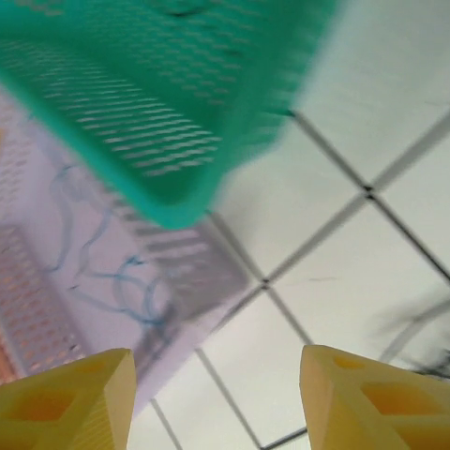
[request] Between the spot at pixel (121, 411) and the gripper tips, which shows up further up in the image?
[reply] The gripper tips
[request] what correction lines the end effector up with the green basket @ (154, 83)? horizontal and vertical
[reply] Left by 49mm / up by 43mm
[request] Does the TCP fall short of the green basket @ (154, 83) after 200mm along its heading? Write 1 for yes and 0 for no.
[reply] 1
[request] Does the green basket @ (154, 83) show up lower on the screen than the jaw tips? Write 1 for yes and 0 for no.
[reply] 0
